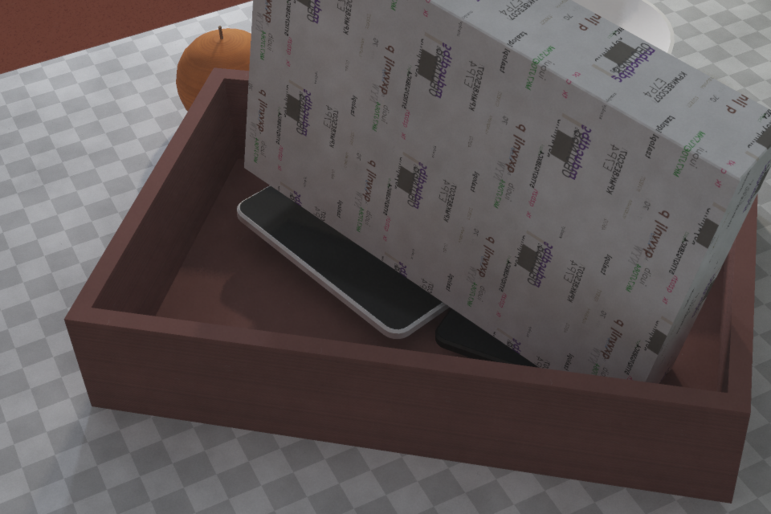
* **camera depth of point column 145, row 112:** 39.3 inches
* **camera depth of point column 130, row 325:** 28.0 inches
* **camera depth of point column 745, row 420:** 25.4 inches
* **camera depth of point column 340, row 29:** 27.3 inches
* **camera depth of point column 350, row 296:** 31.1 inches
